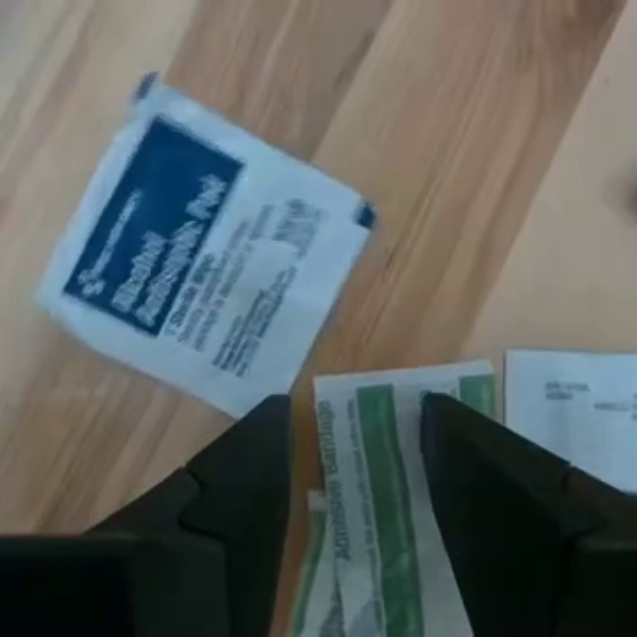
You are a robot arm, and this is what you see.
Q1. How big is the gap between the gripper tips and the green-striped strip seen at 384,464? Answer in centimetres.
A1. 0.9cm

